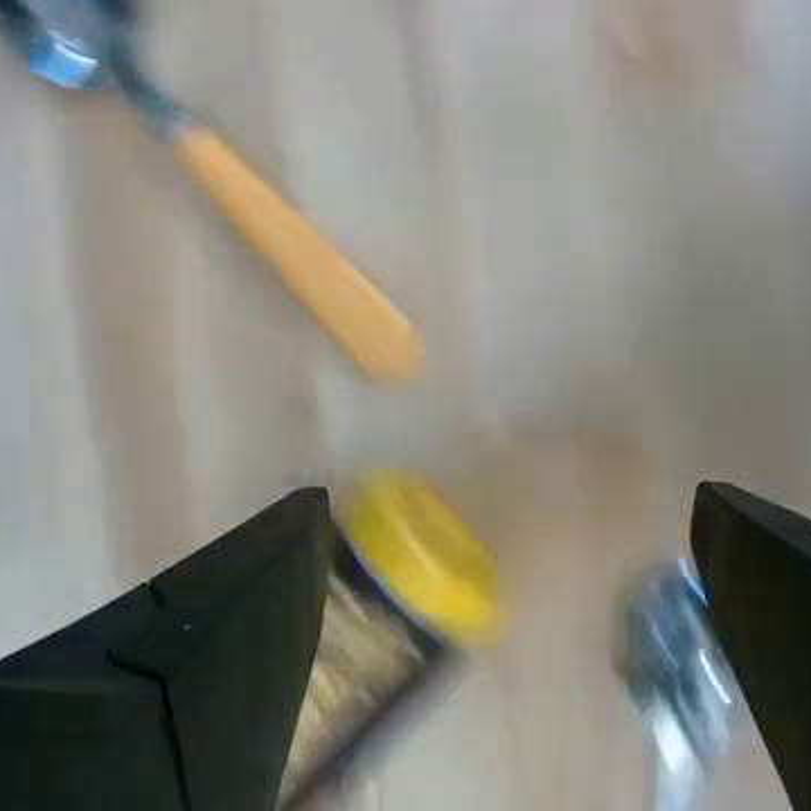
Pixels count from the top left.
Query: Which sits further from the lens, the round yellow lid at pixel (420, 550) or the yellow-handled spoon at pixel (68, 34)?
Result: yellow-handled spoon
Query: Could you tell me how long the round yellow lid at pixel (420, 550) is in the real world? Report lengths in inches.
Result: 2
